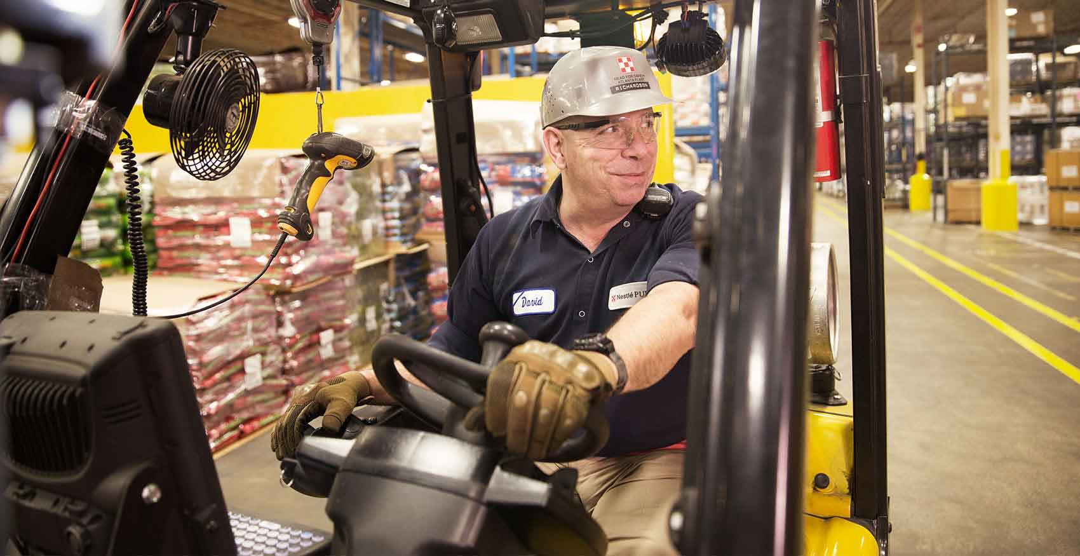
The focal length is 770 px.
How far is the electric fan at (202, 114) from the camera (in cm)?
171.3
